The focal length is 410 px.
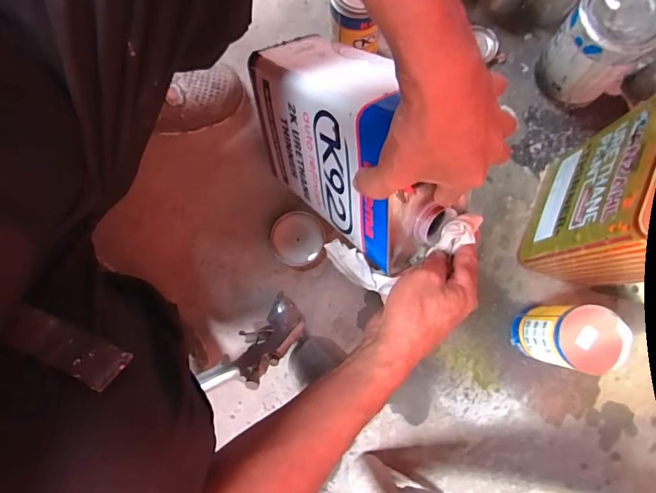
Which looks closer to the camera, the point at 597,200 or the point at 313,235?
the point at 597,200

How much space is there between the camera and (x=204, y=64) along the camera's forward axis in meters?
0.468

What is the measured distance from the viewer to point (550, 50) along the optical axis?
1.859ft

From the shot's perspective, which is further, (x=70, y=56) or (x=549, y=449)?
(x=549, y=449)

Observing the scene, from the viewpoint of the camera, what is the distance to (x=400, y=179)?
289 mm

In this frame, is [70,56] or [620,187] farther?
[620,187]

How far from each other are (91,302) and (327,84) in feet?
0.865

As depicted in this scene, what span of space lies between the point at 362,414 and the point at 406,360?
0.054 m

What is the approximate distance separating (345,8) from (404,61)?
34.3 centimetres

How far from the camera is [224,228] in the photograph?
0.607 meters

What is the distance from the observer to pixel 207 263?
1.962ft

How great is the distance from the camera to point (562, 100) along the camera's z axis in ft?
1.965

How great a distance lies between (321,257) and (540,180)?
1.124 feet

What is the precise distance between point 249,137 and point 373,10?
43.9cm

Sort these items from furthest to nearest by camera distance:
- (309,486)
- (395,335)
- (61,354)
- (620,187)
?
(620,187) > (395,335) > (309,486) > (61,354)

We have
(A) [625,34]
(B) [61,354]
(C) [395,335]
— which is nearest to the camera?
(B) [61,354]

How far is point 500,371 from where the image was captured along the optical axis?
570 millimetres

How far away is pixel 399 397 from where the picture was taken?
22.44 inches

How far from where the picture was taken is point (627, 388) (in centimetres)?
56.4

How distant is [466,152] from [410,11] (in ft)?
0.316

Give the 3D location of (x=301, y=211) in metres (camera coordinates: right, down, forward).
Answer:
(-0.039, -0.052, 0.596)

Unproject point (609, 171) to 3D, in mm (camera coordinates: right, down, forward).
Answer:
(291, -77, 422)

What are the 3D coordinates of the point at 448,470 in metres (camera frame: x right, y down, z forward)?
(0.165, 0.305, 0.556)
